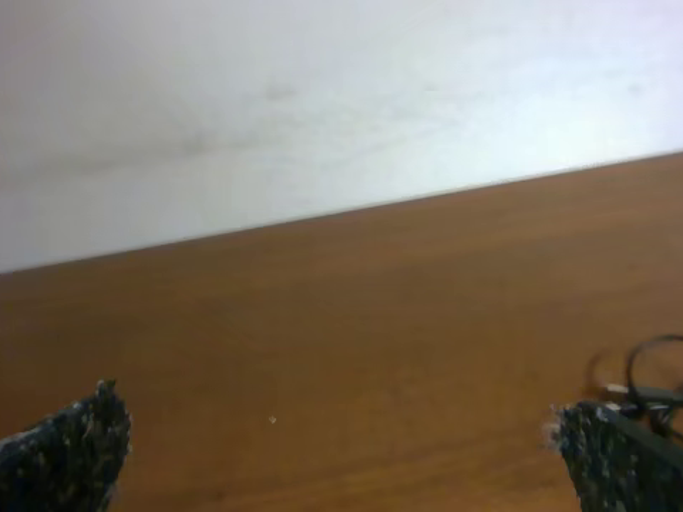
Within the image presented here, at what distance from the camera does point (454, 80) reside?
56.5 centimetres

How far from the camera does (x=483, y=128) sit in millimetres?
600

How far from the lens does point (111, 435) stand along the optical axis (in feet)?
0.296

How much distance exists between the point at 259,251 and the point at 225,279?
0.063 metres

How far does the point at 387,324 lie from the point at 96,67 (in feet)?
1.454

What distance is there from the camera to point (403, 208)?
621 millimetres

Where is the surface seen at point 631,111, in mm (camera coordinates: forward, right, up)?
(599, 385, 192)

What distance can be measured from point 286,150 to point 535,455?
450 mm

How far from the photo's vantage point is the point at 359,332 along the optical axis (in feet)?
1.419

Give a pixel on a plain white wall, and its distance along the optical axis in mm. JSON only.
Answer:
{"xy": [255, 98], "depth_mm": 564}

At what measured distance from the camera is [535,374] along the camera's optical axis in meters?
0.357

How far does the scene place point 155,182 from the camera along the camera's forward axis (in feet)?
2.013

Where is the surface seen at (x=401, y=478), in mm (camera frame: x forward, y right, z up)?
(307, 40, -149)

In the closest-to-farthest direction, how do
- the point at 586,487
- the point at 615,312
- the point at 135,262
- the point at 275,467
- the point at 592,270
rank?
the point at 586,487 → the point at 275,467 → the point at 615,312 → the point at 592,270 → the point at 135,262

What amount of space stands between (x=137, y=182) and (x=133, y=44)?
0.557ft

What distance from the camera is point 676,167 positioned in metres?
0.594

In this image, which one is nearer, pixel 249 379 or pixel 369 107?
pixel 249 379

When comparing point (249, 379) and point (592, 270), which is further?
point (592, 270)
